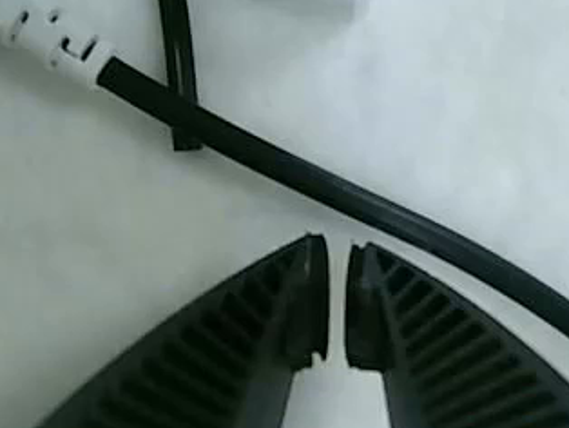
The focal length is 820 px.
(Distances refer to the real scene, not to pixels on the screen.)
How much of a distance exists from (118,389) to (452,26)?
88 mm

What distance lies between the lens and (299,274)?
0.394 feet

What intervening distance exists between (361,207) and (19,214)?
2.36 inches

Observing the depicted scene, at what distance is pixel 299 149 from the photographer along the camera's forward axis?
0.148 metres

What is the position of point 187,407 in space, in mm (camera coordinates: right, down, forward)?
(-11, 21, 96)

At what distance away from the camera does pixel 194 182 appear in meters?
0.148

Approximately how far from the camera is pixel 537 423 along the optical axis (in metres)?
0.091

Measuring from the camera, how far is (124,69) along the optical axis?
0.140 meters

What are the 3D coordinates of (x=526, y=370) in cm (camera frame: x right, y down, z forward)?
(2.9, 1.9, 9.9)

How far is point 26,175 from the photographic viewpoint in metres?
0.149

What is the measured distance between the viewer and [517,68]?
5.78 inches

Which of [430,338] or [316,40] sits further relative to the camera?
[316,40]

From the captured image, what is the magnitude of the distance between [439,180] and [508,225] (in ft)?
0.049

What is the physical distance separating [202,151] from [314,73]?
2.5cm

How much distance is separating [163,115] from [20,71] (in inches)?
1.13

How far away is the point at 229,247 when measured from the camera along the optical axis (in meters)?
0.149

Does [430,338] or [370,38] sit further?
[370,38]

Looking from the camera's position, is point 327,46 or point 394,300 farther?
point 327,46

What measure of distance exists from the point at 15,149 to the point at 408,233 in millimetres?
70

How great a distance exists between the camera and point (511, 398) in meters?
0.095

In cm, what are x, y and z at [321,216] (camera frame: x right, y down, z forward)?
(0.7, 0.0, 14.8)
